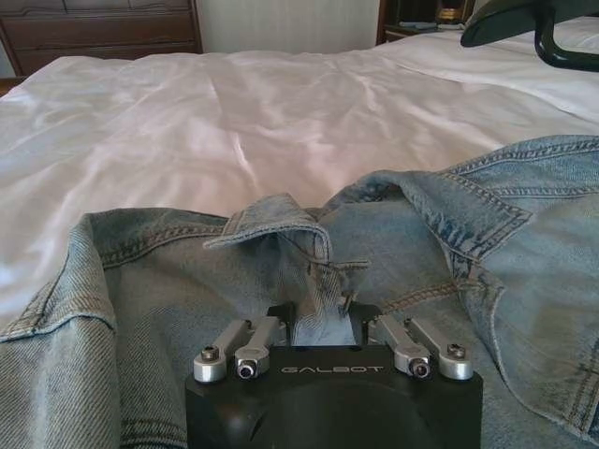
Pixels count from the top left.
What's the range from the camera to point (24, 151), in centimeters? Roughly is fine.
Looks like 54 cm.
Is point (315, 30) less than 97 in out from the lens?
no
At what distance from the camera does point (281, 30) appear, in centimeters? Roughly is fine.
308 cm.
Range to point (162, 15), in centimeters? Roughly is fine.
About 235 cm from the camera.
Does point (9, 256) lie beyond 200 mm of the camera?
yes
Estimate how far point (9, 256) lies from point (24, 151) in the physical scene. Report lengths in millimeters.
Close to 284 mm.
